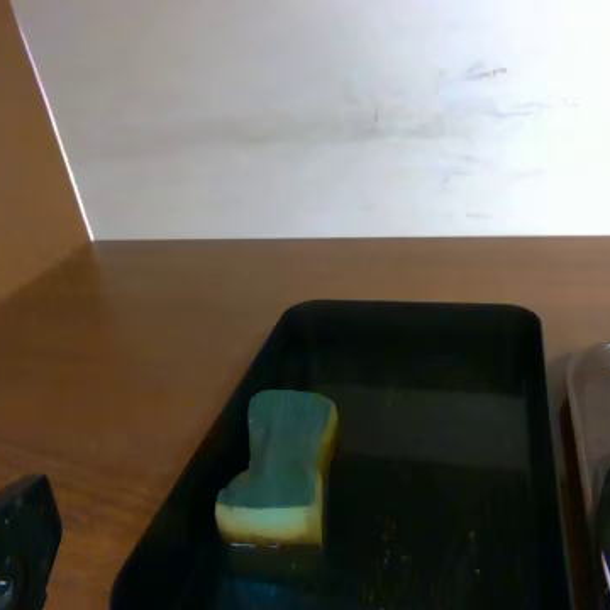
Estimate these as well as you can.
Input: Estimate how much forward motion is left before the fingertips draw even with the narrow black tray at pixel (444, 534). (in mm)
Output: Approximately 133 mm.
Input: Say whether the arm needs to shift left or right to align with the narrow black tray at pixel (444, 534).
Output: Right.
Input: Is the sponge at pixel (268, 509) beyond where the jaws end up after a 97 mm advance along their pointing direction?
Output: Yes.
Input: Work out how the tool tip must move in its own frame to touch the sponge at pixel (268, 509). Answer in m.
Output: 0.031 m left, 0.140 m down, 0.132 m forward.
